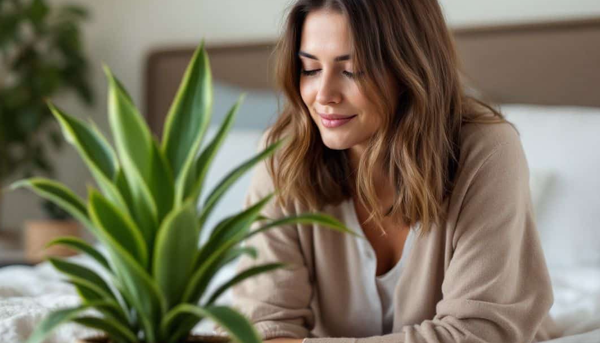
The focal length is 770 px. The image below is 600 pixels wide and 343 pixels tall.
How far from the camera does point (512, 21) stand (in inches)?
99.8

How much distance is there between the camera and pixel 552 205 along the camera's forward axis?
198cm

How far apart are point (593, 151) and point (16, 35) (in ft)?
6.70

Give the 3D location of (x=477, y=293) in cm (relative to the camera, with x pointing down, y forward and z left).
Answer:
(19, 120, -27)

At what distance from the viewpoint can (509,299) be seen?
4.00 ft

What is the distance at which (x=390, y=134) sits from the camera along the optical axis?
1.33m

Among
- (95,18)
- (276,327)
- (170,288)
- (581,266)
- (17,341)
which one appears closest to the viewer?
(170,288)

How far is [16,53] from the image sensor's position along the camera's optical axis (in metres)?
3.27

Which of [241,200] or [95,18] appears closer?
[241,200]

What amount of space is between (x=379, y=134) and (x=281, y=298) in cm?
35

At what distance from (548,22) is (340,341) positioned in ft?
5.28

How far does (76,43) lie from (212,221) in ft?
3.86

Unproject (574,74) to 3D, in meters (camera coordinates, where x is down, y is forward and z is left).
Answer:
(-0.30, 2.37, -0.84)

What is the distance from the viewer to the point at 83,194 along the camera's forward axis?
333 cm

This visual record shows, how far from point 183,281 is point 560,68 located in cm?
188

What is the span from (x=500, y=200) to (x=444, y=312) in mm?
201

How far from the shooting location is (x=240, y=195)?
2.27m

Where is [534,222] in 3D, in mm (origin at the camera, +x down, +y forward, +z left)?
(87, 1314, -399)

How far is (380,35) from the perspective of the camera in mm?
1242

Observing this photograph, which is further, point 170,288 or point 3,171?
point 3,171

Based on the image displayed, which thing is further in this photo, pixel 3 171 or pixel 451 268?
pixel 3 171

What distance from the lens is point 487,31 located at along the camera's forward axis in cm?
252

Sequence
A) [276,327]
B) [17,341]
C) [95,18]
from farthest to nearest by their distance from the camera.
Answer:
1. [95,18]
2. [276,327]
3. [17,341]
